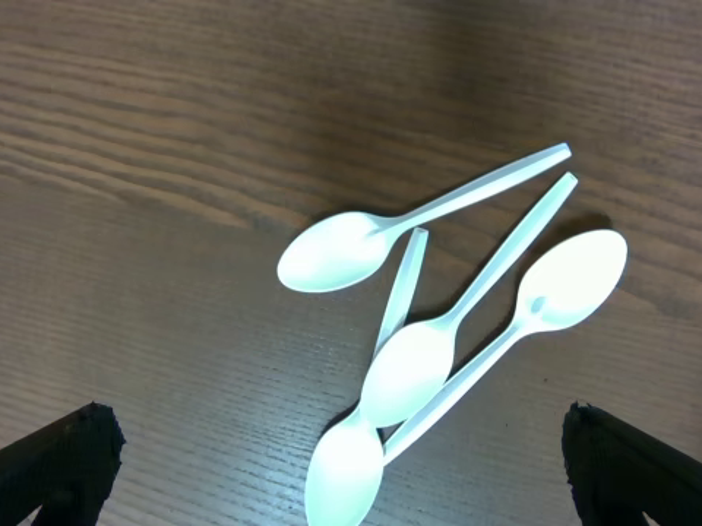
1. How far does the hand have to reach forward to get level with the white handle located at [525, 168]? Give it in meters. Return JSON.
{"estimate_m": 0.179}
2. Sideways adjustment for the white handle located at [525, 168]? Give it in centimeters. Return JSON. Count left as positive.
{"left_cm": -10.3}
